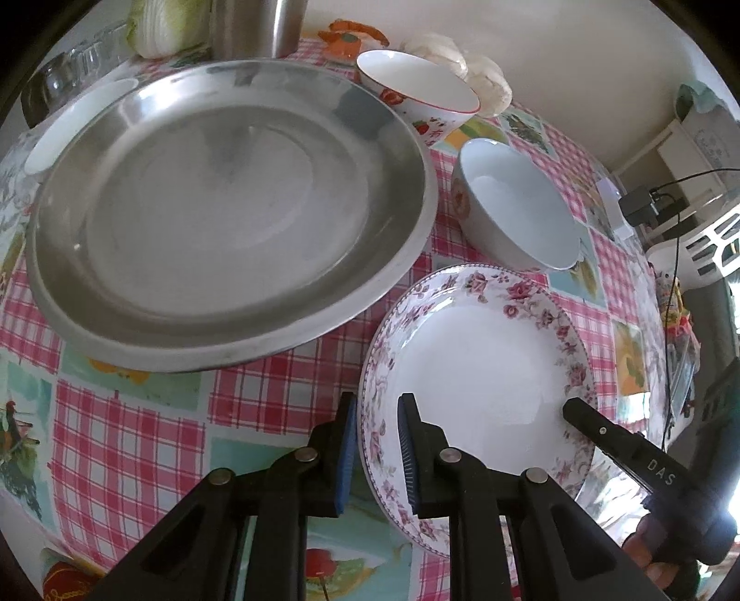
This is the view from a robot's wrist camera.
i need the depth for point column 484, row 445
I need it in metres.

0.155

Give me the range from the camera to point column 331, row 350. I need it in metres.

0.152

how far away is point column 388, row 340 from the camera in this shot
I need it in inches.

5.4

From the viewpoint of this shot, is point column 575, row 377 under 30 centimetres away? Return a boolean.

True

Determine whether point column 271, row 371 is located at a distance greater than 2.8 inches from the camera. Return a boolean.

True

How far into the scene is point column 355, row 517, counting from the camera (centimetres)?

12.8

